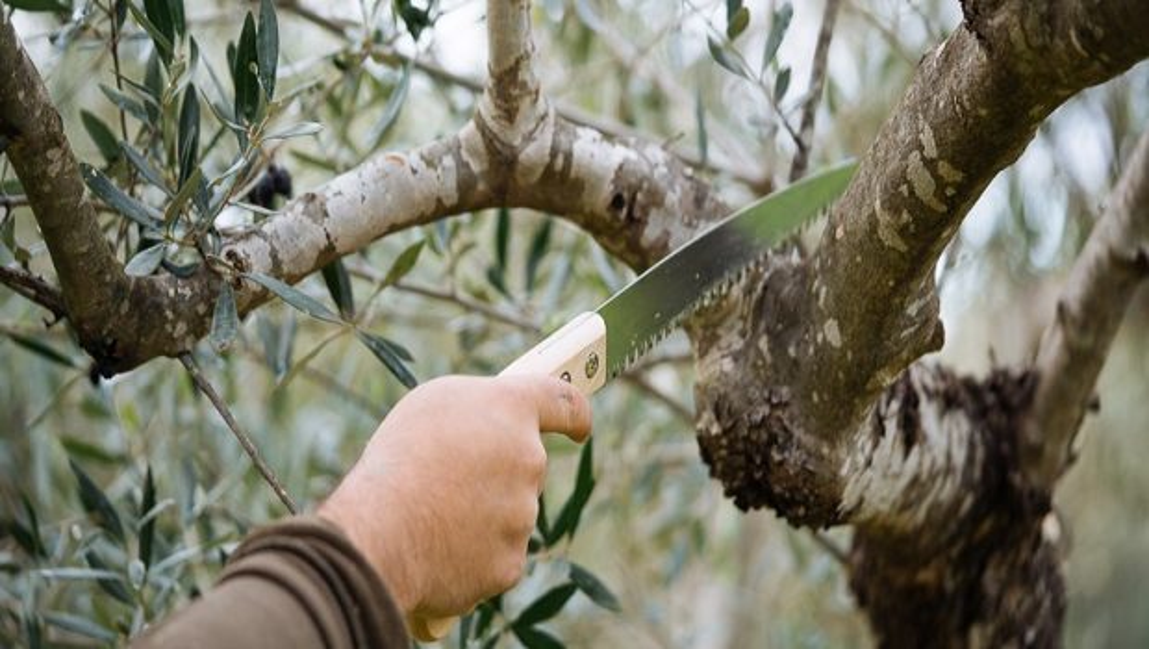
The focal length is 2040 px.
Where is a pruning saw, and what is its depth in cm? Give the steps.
Position in the image: (668, 299)
Endpoints: (408, 622), (853, 165)
Apparent size = sqrt((853 - 408)**2 + (622 - 165)**2) = 638 px
True size ~ 36.8 cm
Distance = focal length * true size / apparent size = 2040 * 36.8 / 638 = 117.7 cm
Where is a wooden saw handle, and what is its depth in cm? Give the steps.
Position in the image: (549, 360)
Endpoints: (419, 638), (590, 312)
Apparent size = sqrt((590 - 419)**2 + (638 - 312)**2) = 368 px
True size ~ 19.4 cm
Distance = focal length * true size / apparent size = 2040 * 19.4 / 368 = 107.5 cm
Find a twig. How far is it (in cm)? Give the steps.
Position in the image: (238, 432)
Endpoints: (182, 355), (297, 512)
Apparent size = sqrt((297 - 182)**2 + (512 - 355)**2) = 195 px
True size ~ 10.4 cm
Distance = focal length * true size / apparent size = 2040 * 10.4 / 195 = 108.8 cm
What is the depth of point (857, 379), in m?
1.136
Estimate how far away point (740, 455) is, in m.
1.199
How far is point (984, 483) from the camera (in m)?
1.354
